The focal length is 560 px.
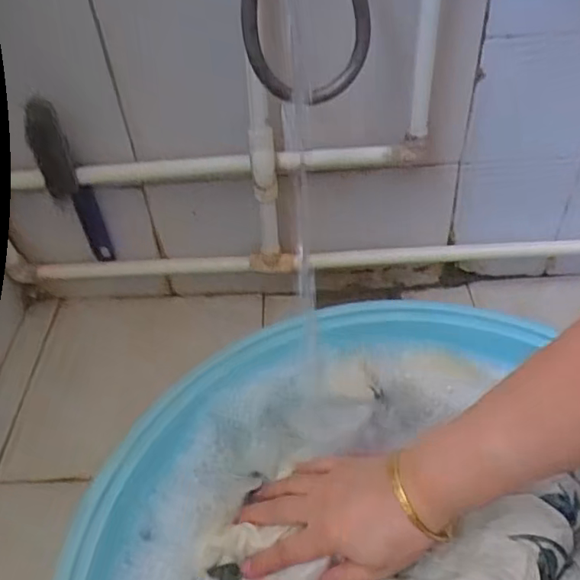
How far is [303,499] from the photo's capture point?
463mm

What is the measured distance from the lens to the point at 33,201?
703 mm

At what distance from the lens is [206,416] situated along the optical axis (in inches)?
20.24

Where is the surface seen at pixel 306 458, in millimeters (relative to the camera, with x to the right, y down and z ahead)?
(15, 153, 509)

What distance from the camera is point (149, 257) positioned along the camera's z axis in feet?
2.542

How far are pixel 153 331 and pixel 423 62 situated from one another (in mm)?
533

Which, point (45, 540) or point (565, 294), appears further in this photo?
point (565, 294)

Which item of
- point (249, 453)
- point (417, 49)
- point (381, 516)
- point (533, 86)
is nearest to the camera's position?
point (381, 516)

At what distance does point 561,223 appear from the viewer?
75.8 centimetres

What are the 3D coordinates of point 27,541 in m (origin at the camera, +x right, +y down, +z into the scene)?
(-0.269, 0.258, 0.575)

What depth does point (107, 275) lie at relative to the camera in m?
0.773

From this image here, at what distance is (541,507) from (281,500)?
7.97 inches

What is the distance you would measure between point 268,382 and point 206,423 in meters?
0.070

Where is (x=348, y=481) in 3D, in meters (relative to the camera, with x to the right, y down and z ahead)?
(0.045, 0.149, 0.435)

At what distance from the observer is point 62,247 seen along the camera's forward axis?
0.751 m

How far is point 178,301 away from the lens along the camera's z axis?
2.691 ft

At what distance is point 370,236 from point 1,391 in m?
0.520

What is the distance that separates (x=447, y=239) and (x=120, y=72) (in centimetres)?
47.5

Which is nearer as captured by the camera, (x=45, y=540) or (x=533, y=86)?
(x=45, y=540)

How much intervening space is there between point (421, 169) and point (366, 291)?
0.207m

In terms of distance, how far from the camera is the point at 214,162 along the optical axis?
0.644 meters

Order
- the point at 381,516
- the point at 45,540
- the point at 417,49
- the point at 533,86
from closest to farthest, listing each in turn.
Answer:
1. the point at 381,516
2. the point at 45,540
3. the point at 533,86
4. the point at 417,49
